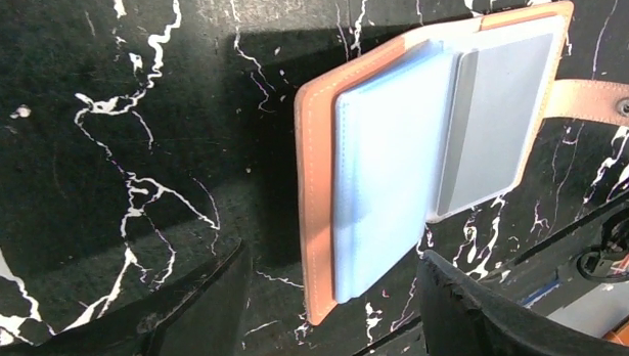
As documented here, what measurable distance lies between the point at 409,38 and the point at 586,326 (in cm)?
54.2

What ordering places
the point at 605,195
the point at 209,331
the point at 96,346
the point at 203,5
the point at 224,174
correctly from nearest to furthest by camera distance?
the point at 96,346 → the point at 209,331 → the point at 203,5 → the point at 224,174 → the point at 605,195

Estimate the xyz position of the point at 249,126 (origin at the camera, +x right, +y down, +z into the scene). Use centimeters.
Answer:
(-2.2, -1.8, 15.6)

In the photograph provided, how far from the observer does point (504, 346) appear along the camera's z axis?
69 mm

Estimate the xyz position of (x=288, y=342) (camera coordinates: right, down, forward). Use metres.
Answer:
(-0.013, 0.088, 0.234)

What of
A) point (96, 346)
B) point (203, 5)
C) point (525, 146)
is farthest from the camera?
point (525, 146)

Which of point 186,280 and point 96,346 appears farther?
point 186,280

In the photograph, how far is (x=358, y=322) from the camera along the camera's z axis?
25.8 cm

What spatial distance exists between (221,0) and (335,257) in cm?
9.7

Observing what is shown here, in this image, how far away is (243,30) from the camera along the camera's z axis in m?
0.14

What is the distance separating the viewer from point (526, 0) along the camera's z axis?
18.9cm

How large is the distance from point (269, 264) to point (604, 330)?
618mm

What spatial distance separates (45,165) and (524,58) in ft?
0.61

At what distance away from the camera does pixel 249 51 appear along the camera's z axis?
5.60 inches

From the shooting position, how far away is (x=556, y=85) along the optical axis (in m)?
0.23

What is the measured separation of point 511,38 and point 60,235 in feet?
0.61

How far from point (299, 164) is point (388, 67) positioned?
0.05 metres

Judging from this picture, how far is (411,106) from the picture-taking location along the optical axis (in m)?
0.16

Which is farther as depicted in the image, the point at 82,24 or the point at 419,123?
the point at 419,123

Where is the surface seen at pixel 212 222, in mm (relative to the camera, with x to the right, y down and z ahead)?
(-38, 17, 169)

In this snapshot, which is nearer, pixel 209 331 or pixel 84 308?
pixel 209 331

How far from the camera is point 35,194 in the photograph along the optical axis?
13.3 cm

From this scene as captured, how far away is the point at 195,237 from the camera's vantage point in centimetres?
16.9
